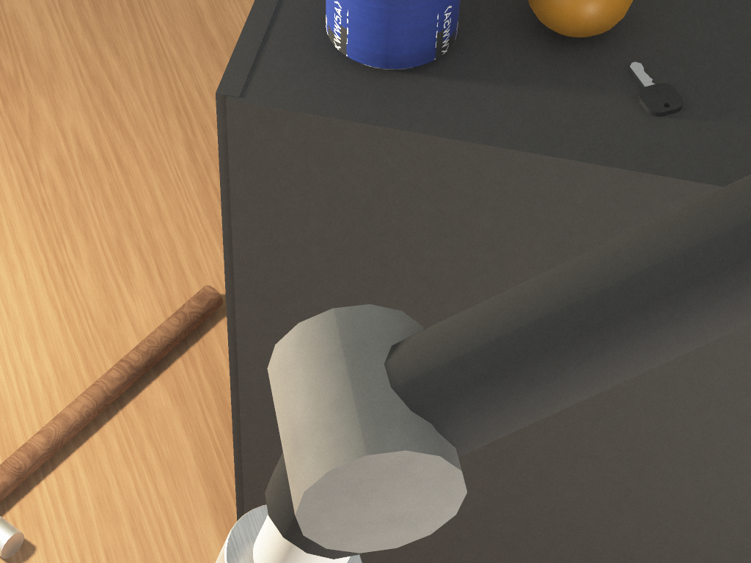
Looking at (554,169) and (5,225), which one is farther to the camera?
(5,225)

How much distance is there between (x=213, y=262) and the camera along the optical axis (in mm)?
1731

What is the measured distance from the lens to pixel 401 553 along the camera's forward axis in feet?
4.728

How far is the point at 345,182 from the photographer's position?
1.133 metres

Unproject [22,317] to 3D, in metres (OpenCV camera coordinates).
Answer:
(-0.341, 0.034, 1.676)

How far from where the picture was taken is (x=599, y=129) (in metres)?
1.094

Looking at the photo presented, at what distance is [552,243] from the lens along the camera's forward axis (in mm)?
1132

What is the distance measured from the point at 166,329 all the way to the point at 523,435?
47.0cm

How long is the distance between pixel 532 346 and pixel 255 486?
0.629 metres

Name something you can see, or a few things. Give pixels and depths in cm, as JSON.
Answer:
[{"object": "key", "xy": [656, 94], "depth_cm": 111.2}]

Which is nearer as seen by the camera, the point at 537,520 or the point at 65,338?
the point at 537,520

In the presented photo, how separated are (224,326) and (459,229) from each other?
576mm

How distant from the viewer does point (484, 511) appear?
4.498 ft

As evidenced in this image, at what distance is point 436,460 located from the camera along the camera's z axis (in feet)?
2.720

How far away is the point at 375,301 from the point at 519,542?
288mm

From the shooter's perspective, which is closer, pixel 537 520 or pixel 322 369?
pixel 322 369

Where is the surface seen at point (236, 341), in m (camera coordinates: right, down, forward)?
(-0.103, 0.045, 1.287)

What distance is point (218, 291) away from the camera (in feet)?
5.596
